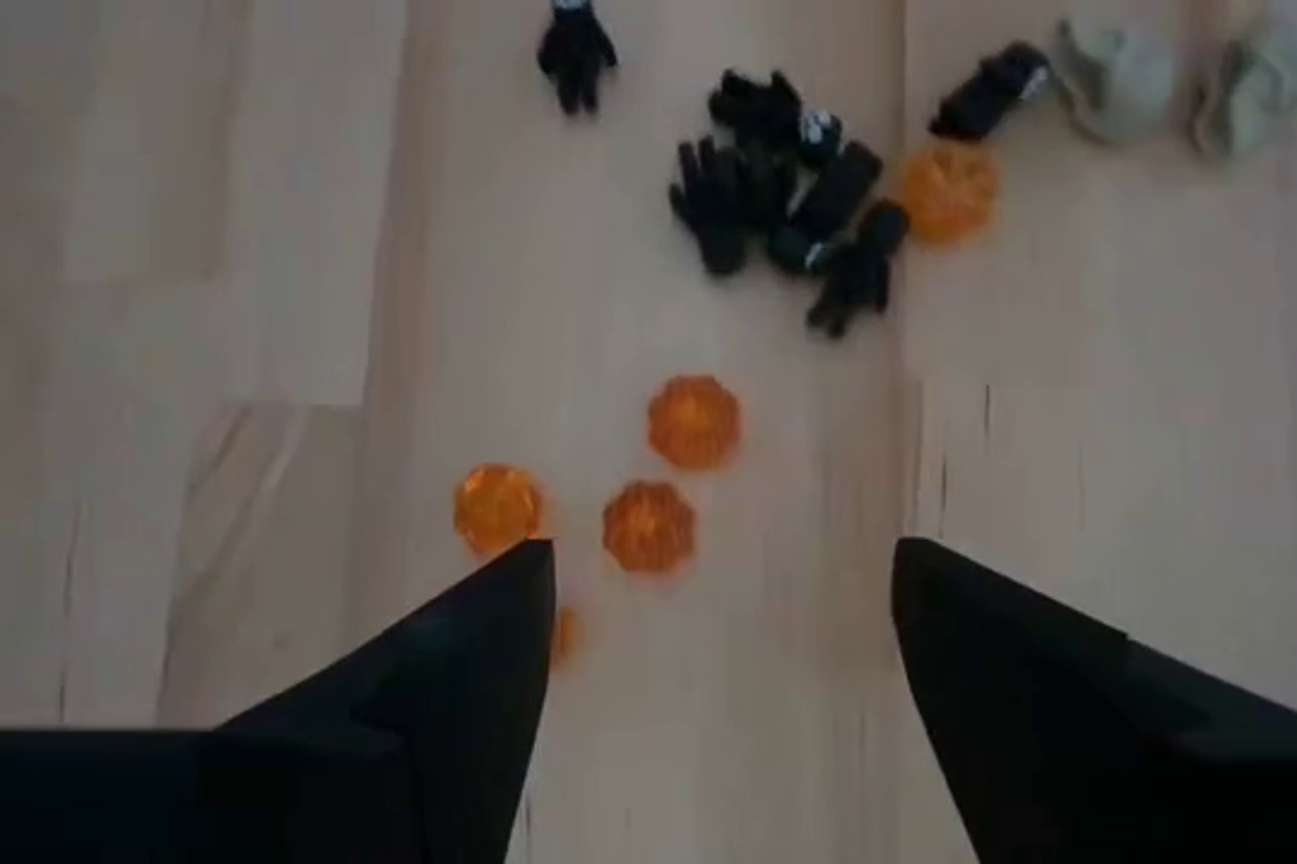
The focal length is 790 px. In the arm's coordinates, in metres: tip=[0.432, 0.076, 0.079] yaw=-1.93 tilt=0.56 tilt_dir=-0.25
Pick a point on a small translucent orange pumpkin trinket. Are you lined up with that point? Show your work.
Small translucent orange pumpkin trinket: at (650, 518)
Where the gripper would land: (704, 581)
Offset right in the image ≈ -0.013 m
Offset up in the image ≈ 0.015 m
Image right, in the arm's axes = (cos(yaw), sin(yaw)) = (cos(-1.93), sin(-1.93)) = (-0.352, -0.936)
Image up, in the arm's axes = (-sin(yaw), cos(yaw)) = (0.936, -0.352)
Move = offset right * image right + offset up * image up = -0.013 * (-0.352, -0.936) + 0.015 * (0.936, -0.352) = (0.019, 0.007) m
New position = tip + move = (0.432, 0.076) + (0.019, 0.007) = (0.451, 0.083) m
Distance to move = sqrt(0.019^2 + 0.007^2) = 0.02025 m
Lined up (within 0.02 m)? 0.02025 >= 0.02, so no
